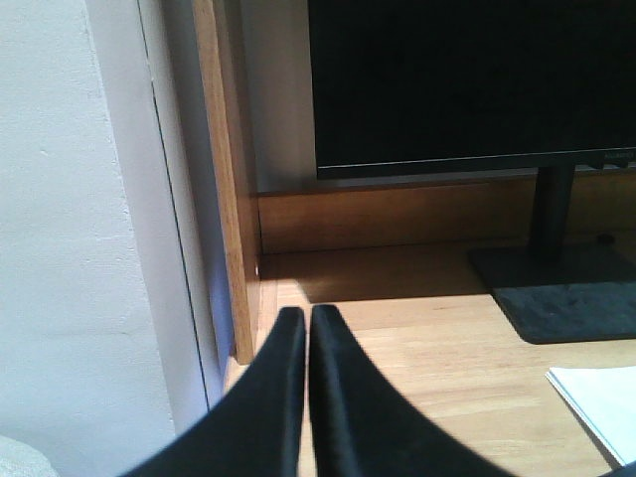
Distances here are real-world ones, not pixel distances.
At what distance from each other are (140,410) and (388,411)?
1.436 ft

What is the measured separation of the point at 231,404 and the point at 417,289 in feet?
1.634

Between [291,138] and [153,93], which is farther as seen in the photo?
[291,138]

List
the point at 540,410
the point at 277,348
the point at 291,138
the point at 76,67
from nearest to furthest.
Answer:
the point at 277,348 < the point at 76,67 < the point at 540,410 < the point at 291,138

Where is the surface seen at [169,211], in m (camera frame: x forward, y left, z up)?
(0.440, 0.118, 0.008)

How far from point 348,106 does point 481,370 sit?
9.96 inches

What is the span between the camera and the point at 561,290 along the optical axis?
0.517 metres

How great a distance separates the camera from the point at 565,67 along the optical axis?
0.408 meters

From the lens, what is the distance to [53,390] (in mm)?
439

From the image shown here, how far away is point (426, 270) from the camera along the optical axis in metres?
0.587

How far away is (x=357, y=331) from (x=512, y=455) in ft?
0.585

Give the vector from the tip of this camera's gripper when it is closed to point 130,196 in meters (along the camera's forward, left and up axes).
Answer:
(0.259, 0.132, 0.048)

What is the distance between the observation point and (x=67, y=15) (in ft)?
1.059

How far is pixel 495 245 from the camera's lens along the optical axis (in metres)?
0.632

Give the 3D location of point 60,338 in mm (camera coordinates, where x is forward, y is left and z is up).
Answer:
(417, 203, -99)

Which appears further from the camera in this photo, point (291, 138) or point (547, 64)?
point (291, 138)

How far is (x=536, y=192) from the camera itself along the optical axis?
56.2 cm

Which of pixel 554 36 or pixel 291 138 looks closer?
pixel 554 36

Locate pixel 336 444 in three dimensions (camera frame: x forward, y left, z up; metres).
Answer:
(0.065, -0.005, -0.030)

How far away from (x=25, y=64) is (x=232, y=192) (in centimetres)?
16.3

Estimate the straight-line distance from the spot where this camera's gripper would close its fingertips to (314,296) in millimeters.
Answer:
436

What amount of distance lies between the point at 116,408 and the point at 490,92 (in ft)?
1.414

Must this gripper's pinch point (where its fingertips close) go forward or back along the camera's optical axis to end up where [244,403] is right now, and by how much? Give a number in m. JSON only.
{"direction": "back", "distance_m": 0.045}

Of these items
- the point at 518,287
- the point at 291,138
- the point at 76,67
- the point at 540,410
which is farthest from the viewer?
the point at 291,138

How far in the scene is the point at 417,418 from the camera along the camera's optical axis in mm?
72

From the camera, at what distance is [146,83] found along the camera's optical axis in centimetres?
39.0

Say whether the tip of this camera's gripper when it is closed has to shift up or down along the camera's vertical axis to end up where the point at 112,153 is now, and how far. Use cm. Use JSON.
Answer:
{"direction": "up", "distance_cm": 7.9}
